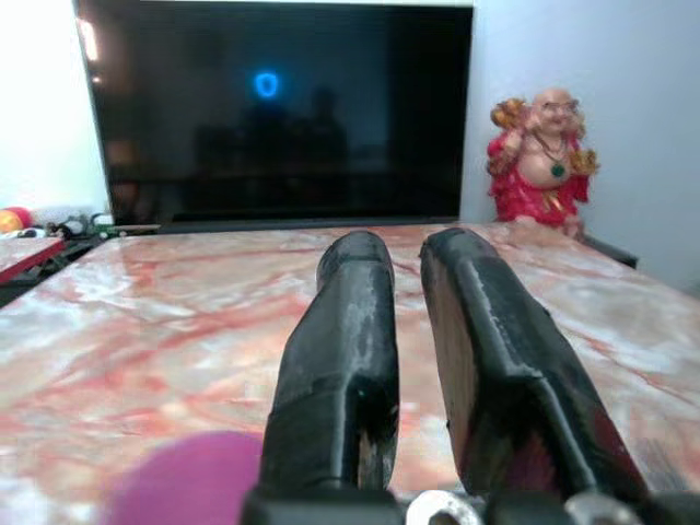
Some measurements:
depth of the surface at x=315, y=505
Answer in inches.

1.9

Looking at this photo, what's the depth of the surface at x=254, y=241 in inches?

33.2

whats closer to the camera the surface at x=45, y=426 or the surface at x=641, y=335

surface at x=45, y=426

